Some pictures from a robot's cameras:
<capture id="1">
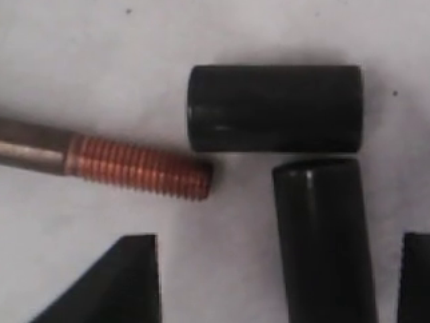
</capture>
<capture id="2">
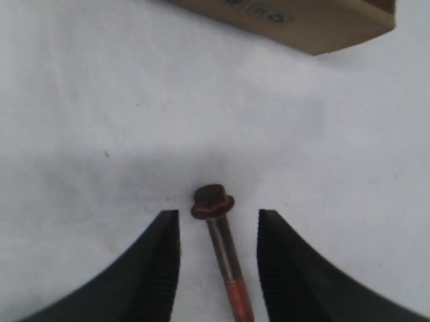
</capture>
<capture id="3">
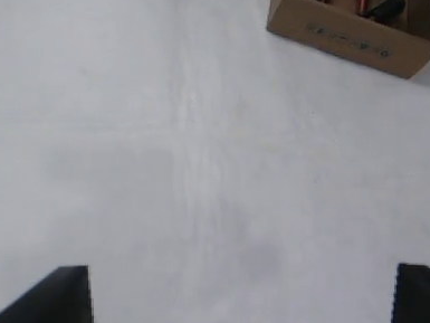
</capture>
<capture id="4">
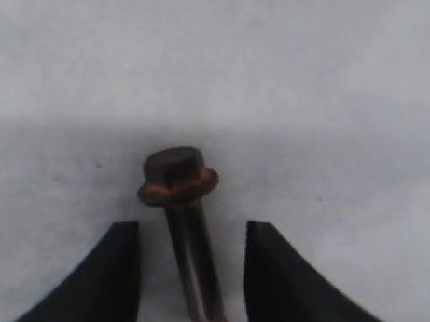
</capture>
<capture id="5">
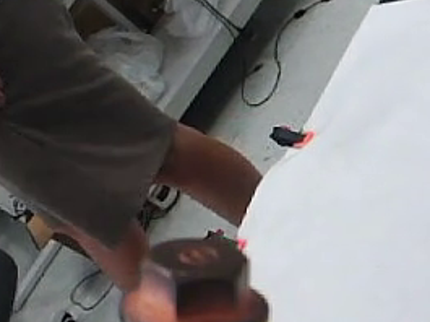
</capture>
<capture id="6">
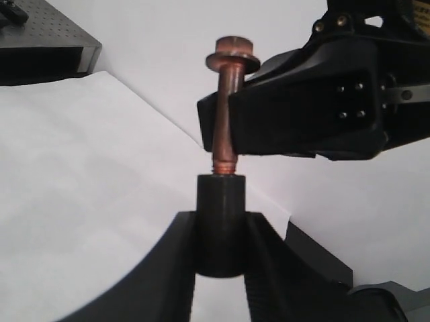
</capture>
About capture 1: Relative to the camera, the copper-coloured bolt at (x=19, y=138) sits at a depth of one hundred thirty-three millimetres.
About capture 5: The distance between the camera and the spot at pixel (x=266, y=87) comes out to two thousand five hundred seventeen millimetres.
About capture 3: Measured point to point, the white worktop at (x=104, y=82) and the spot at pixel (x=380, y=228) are two hundred forty-eight millimetres apart.
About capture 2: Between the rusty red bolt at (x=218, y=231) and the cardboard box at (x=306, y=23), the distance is ninety-seven millimetres.
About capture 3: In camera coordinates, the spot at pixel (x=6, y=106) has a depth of four hundred one millimetres.
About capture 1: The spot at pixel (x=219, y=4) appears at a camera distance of one hundred thirty millimetres.
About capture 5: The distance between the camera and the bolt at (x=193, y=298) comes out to ninety-six millimetres.
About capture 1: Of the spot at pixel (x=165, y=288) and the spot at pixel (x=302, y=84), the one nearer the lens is the spot at pixel (x=302, y=84).
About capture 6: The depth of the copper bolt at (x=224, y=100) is one hundred twenty-one millimetres.
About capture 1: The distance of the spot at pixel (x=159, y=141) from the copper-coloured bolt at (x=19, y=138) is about twenty-seven millimetres.
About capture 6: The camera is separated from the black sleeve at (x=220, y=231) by one hundred seven millimetres.
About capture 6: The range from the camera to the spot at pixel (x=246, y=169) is seven hundred seventy-one millimetres.
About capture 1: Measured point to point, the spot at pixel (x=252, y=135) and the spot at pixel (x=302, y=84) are thirteen millimetres apart.
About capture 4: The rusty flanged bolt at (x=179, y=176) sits one hundred ten millimetres from the camera.
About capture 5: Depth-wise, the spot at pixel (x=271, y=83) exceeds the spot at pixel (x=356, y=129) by one thousand seven hundred fifty-seven millimetres.
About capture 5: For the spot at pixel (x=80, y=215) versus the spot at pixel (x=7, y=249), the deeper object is the spot at pixel (x=7, y=249).
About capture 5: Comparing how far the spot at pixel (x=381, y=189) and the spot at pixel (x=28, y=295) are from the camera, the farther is the spot at pixel (x=28, y=295).
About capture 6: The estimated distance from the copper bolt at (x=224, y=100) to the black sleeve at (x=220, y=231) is forty-seven millimetres.
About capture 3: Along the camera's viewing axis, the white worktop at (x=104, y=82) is four hundred thirty millimetres out.
